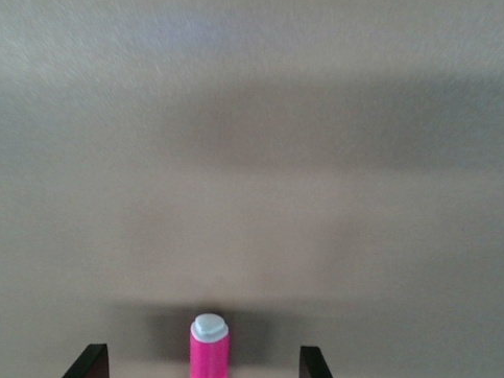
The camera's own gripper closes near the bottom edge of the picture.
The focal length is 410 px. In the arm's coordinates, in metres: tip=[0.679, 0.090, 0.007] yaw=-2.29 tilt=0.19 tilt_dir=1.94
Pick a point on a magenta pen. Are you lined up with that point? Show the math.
Magenta pen: pixel (209, 331)
Where the gripper would land: (207, 362)
Error right in the image ≈ 0.002 m
Error up in the image ≈ 0.015 m
Image right, in the arm's axes = (cos(yaw), sin(yaw)) = (cos(-2.29), sin(-2.29)) = (-0.659, -0.752)
Image up, in the arm's axes = (-sin(yaw), cos(yaw)) = (0.752, -0.659)
Move = error right * image right + error up * image up = 0.002 * (-0.659, -0.752) + 0.015 * (0.752, -0.659) = (0.010, -0.011) m
Goal = tip + move = (0.679, 0.090) + (0.010, -0.011) = (0.689, 0.079) m
Distance to move = sqrt(0.010^2 + (-0.011)^2) = 0.015 m
Lined up (within 0.02 m)? 0.015 < 0.02, so yes
